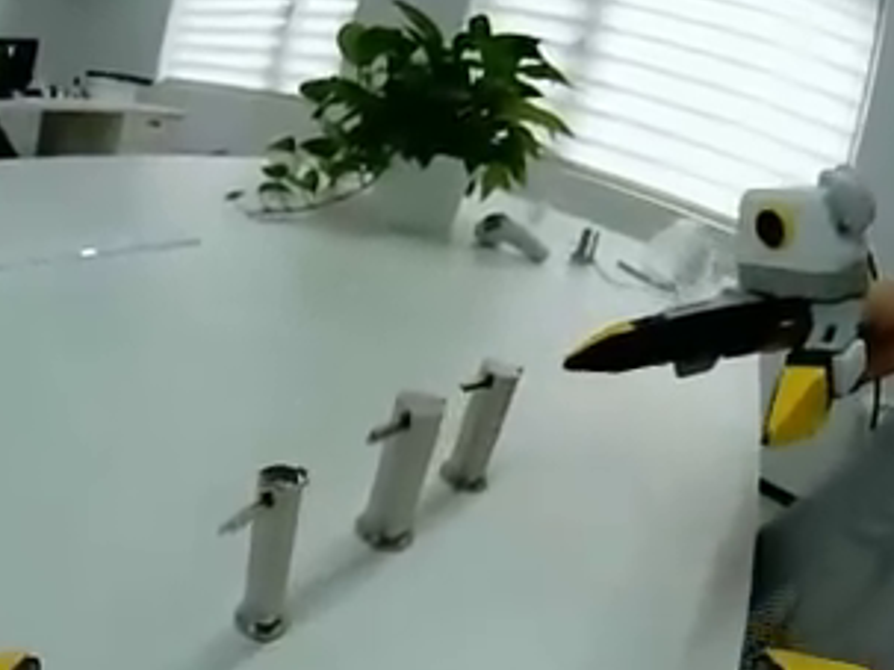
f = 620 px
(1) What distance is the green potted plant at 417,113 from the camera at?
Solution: 82.3 cm
